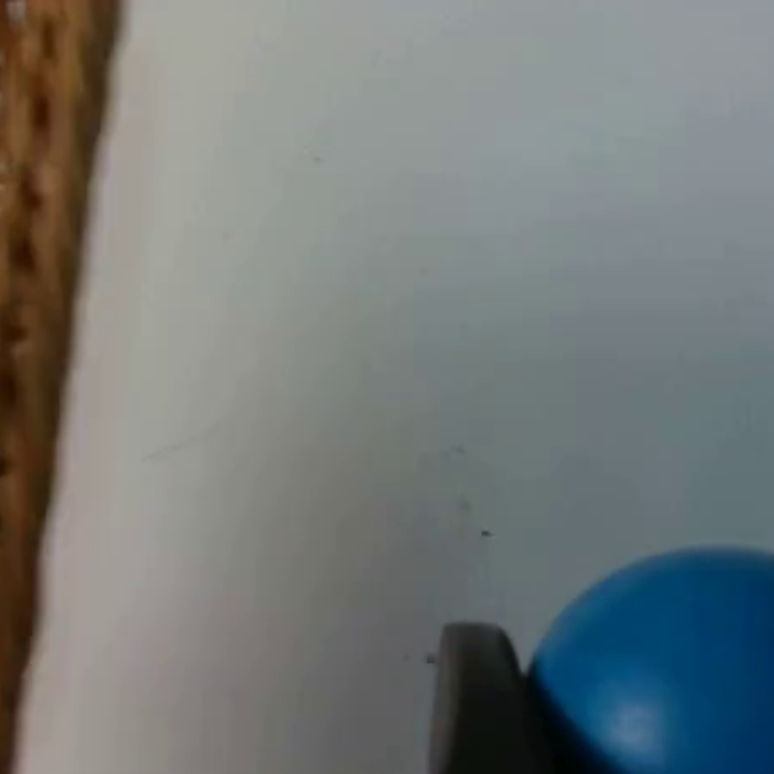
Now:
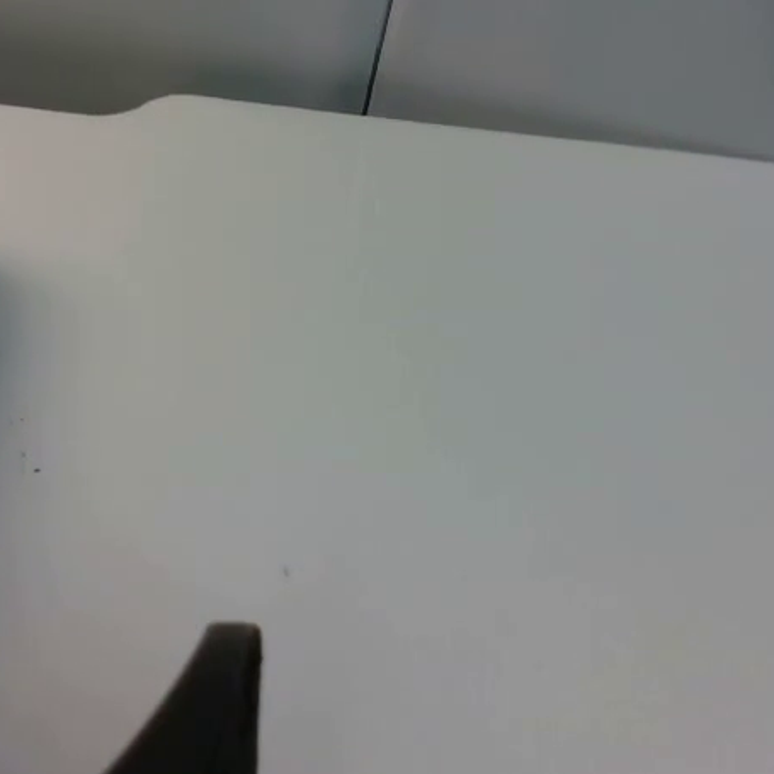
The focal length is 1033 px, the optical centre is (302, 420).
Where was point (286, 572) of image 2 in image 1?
out of view
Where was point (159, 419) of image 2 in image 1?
[668, 463]
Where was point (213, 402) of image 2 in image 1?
[752, 438]
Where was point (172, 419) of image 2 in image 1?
[689, 464]
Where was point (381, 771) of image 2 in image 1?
out of view
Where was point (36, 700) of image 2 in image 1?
out of view
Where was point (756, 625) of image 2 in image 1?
out of view
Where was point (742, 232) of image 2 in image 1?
out of view
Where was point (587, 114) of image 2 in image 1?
out of view
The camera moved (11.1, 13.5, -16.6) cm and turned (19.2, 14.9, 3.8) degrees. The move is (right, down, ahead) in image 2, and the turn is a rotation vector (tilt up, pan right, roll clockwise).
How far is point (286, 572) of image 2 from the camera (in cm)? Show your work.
In image 1: out of view, so can't triangulate
Depth: about 49.3 cm
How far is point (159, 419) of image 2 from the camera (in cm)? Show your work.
In image 1: (668, 463)
Lens distortion: small
Without the rotation = (668, 463) rotated by (-19.2, -14.9, -3.8) degrees = (411, 800)
Parallax in y = 800 - 419 = 381 px
Pixels from centre = 800 - 420 = 380 px
Depth = (focal length * move down - pixels from centre * move ahead) / parallax = (1033 * 13.5 - 380 * (-16.6)) / 381 = (13945.5 - (-6308)) / 381 = 20253.5 / 381 = 53.2 cm
